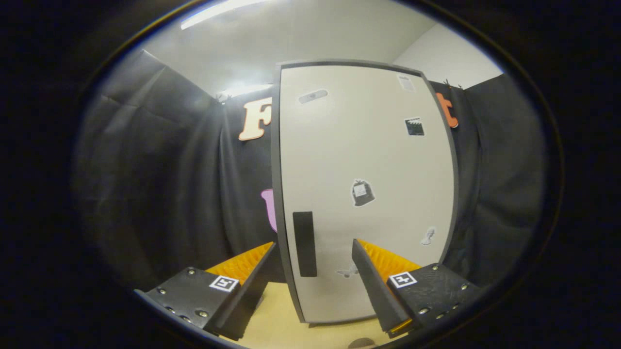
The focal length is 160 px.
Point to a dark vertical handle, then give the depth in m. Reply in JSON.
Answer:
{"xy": [304, 244], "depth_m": 0.245}

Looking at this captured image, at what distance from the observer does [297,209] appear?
0.248 meters

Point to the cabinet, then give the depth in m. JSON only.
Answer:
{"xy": [368, 160], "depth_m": 0.247}

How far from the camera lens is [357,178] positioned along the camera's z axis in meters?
0.247

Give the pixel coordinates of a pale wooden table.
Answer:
[277,315]

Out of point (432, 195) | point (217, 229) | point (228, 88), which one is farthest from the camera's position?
point (228, 88)

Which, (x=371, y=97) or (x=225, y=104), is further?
(x=225, y=104)

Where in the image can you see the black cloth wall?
(160,169)

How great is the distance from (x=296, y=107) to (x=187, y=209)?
2.844 feet

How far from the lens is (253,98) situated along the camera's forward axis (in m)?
0.846

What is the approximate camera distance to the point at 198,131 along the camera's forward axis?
0.756 meters

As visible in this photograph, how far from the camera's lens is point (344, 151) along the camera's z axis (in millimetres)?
249

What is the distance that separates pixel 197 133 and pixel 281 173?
35.43 inches

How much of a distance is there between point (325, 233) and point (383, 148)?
0.619ft

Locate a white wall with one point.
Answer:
[451, 58]

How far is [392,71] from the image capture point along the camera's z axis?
251 millimetres

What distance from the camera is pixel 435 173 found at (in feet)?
0.787

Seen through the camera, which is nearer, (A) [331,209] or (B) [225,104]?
(A) [331,209]

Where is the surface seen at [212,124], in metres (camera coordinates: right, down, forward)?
(-0.693, -0.436, 0.852)

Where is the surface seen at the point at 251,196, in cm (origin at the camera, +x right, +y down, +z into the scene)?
(-32.0, 8.9, 76.1)

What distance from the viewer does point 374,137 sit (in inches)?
9.74

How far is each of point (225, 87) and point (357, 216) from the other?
146.6cm
